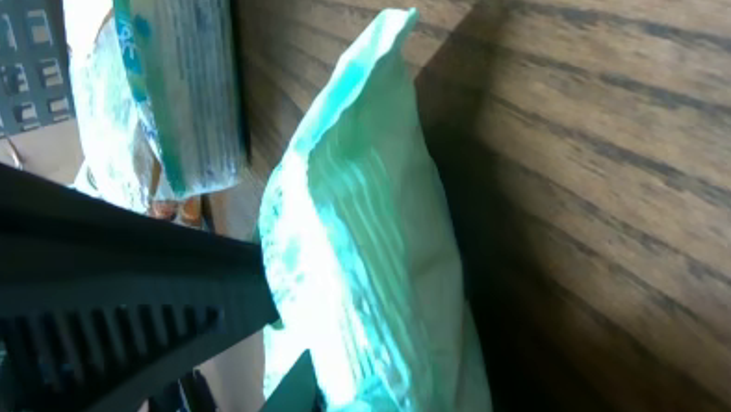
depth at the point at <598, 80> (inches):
2.5
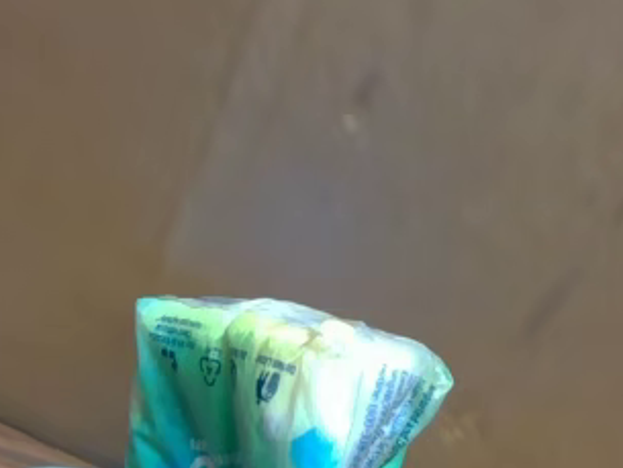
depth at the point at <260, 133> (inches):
9.4
